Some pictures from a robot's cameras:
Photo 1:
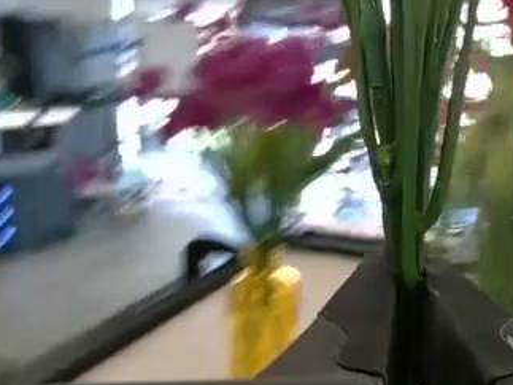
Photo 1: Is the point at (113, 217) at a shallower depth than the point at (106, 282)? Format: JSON {"answer": false}
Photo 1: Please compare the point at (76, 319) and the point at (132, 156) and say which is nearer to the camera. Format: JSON {"answer": "point at (76, 319)"}
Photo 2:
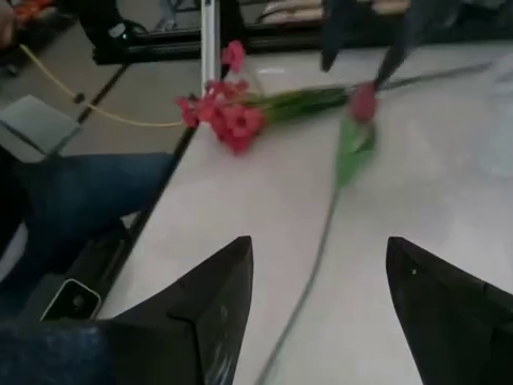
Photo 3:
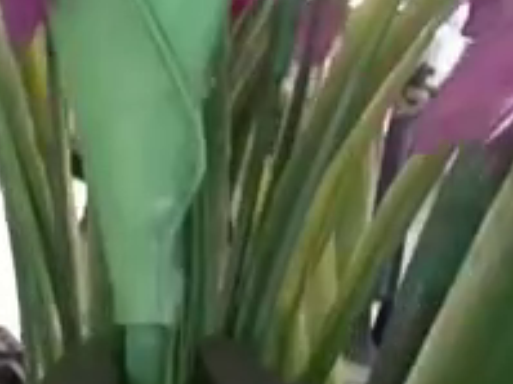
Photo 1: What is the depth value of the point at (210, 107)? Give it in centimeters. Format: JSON {"answer_cm": 36}
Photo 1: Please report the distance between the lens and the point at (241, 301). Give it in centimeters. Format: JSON {"answer_cm": 45}
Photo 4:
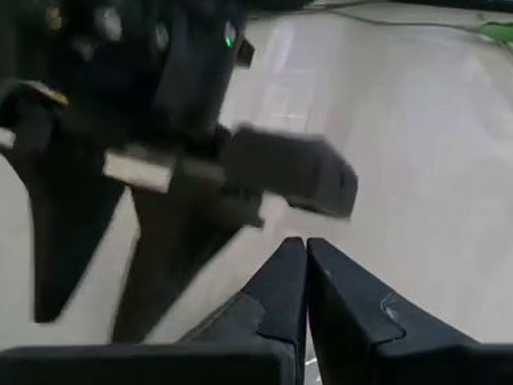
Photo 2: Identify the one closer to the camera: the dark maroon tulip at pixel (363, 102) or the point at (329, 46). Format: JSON {"answer": "point at (329, 46)"}
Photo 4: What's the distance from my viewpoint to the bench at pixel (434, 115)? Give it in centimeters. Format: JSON {"answer_cm": 40}
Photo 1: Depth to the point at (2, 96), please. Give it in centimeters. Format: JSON {"answer_cm": 335}
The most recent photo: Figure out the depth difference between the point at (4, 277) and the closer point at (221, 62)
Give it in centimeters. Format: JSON {"answer_cm": 10}
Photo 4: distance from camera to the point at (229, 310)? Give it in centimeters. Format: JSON {"answer_cm": 7}
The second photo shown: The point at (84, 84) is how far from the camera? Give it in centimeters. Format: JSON {"answer_cm": 231}
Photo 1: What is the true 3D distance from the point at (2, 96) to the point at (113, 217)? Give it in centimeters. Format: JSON {"answer_cm": 104}
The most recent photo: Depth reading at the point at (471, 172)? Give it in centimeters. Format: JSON {"answer_cm": 34}
